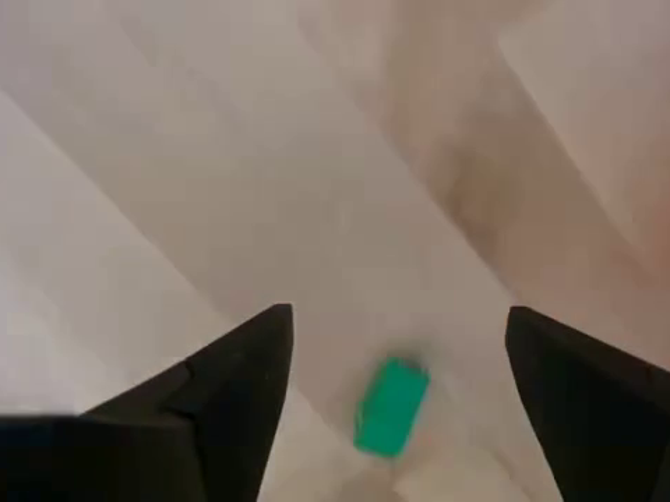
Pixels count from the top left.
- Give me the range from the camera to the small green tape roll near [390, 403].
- ~0.167 m
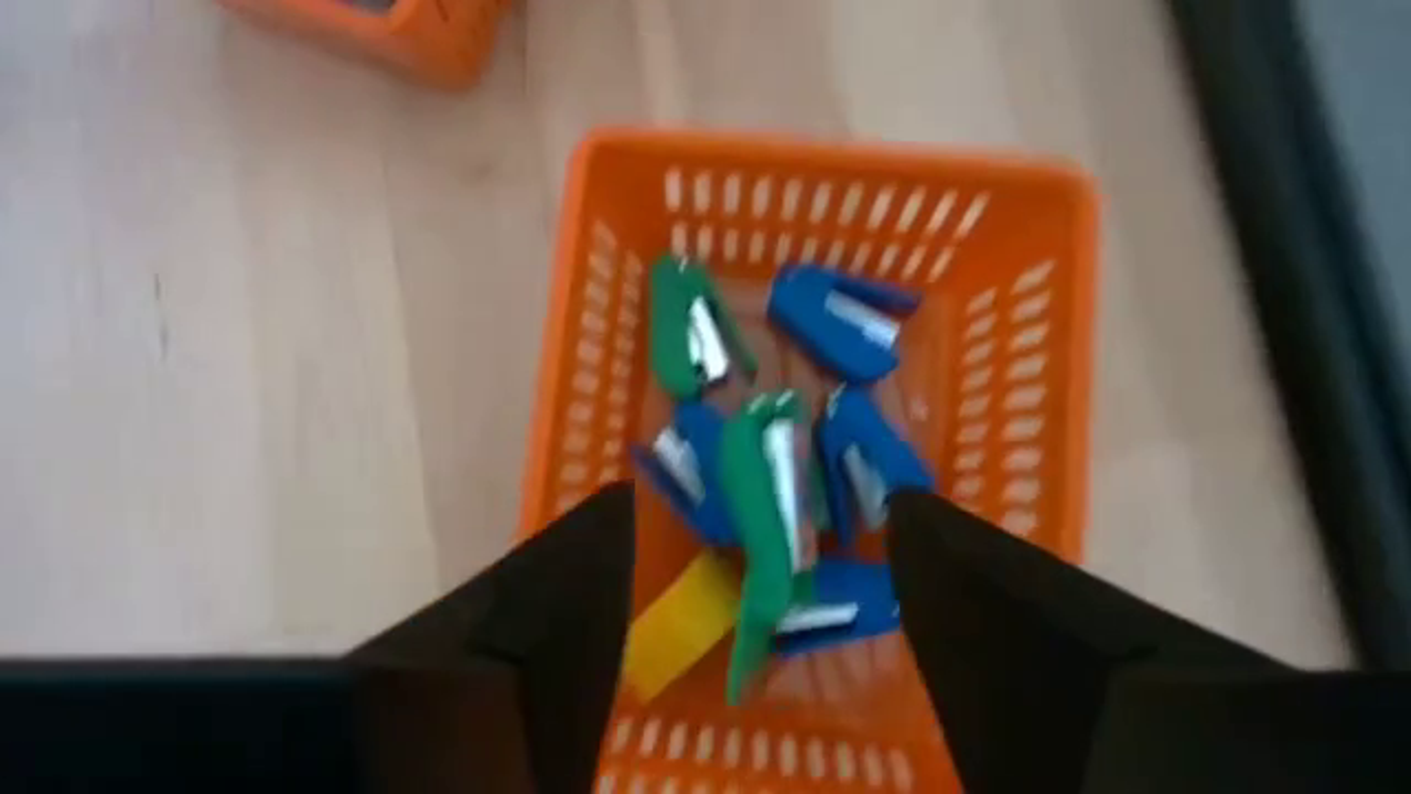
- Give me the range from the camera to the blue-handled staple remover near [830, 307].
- ~0.186 m
